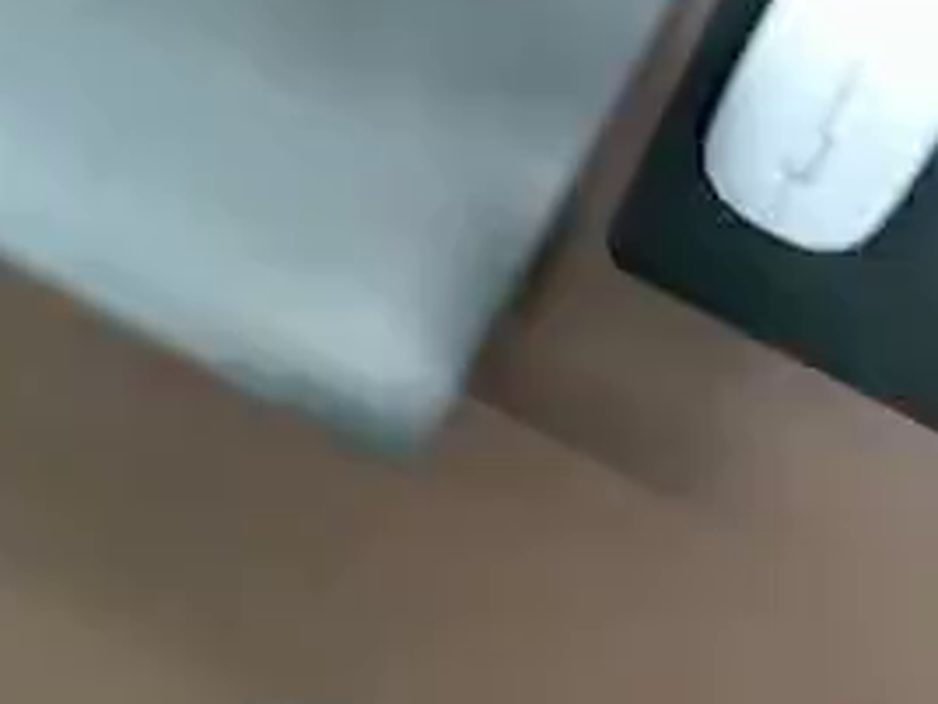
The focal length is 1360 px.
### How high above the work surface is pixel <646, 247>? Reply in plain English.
Its height is 0.000 m.

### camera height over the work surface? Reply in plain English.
The camera is at 0.403 m.

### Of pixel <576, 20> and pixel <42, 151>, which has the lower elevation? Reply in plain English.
It's pixel <576, 20>.

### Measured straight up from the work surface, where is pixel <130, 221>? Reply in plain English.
It's 0.090 m up.

